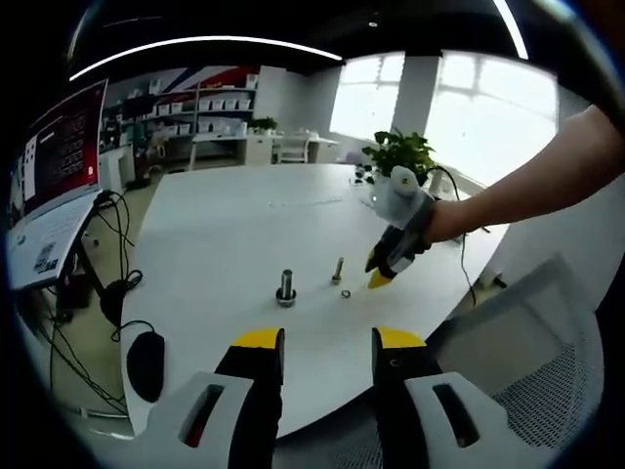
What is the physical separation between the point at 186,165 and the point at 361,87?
4.030 m

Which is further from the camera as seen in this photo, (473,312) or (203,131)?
(203,131)

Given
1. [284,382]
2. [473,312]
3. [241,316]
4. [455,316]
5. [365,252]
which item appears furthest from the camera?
[365,252]

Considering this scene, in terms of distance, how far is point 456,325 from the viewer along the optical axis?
0.331m

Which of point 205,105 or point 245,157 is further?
point 205,105

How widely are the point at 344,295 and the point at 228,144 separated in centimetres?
467.2

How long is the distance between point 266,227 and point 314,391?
434 millimetres

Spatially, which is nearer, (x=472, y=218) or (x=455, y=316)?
(x=472, y=218)

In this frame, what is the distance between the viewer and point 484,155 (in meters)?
1.873

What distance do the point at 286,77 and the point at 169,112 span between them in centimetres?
311.9

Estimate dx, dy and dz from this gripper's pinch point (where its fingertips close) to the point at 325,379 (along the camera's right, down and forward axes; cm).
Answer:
(0.7, 15.0, 11.7)

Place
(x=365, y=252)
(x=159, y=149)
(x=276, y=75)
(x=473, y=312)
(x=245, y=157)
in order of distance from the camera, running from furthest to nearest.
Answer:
1. (x=276, y=75)
2. (x=159, y=149)
3. (x=245, y=157)
4. (x=365, y=252)
5. (x=473, y=312)

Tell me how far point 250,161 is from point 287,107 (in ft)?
9.534

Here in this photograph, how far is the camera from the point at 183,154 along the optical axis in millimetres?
3803

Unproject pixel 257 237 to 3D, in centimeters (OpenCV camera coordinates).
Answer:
(-16.7, 0.2, 50.9)

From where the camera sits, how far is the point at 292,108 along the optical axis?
186.20 inches

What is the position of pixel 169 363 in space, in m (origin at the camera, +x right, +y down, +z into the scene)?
(-0.227, 0.187, 0.198)

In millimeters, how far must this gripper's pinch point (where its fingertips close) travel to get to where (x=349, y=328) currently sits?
230

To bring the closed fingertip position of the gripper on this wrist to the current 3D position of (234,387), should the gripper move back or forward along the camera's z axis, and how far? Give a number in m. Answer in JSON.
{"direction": "back", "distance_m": 0.072}

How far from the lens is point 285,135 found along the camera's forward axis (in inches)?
117.95

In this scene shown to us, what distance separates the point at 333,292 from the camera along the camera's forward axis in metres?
0.393

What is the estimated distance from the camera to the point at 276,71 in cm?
400.2

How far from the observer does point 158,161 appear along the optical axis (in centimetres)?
347.1

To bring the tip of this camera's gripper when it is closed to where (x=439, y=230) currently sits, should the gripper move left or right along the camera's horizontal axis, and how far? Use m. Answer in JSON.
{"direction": "right", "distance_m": 0.171}

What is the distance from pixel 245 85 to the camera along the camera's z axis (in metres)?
3.861

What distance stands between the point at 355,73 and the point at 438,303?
4.744 metres

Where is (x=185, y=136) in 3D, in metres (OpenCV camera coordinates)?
(-3.227, -2.363, 3.625)
